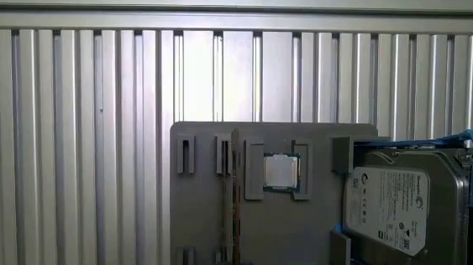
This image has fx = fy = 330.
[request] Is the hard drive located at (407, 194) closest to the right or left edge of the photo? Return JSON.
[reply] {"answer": "right"}
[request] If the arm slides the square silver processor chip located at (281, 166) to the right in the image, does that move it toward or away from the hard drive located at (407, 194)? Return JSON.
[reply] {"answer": "toward"}
